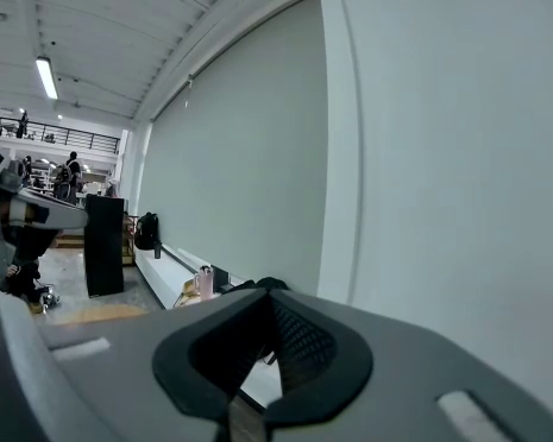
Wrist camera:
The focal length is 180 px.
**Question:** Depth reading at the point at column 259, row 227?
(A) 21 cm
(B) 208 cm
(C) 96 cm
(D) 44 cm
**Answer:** C

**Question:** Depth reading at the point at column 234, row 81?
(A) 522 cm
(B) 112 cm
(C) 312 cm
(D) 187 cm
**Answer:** B

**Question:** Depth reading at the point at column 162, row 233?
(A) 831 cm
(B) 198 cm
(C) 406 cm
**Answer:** B

